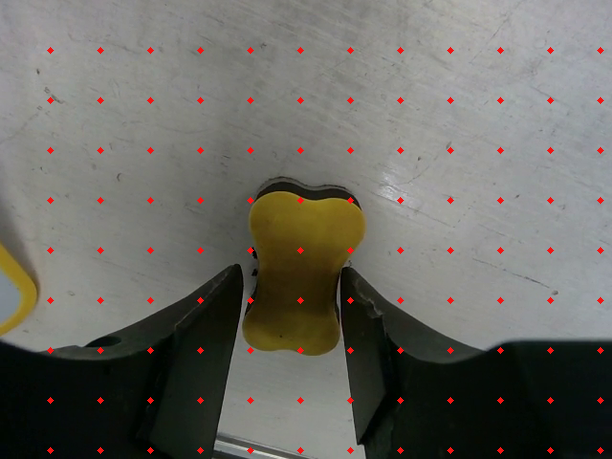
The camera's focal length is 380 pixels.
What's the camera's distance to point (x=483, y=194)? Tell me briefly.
Estimated at 0.140 meters.
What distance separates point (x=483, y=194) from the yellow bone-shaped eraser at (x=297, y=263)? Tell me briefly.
Around 0.074 meters.
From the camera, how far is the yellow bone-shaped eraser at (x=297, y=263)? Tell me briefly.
Roughly 0.135 meters.
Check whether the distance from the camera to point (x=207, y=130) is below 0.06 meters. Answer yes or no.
No
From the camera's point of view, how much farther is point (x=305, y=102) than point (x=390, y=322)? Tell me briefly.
Looks like 0.036 meters.
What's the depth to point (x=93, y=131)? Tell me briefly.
I'd say 0.133 meters.
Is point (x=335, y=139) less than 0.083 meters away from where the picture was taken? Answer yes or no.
No
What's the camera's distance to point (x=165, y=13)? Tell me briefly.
Approximately 0.115 meters.
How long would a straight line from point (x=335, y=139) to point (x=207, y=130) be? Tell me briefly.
Best guess: 0.045 meters.
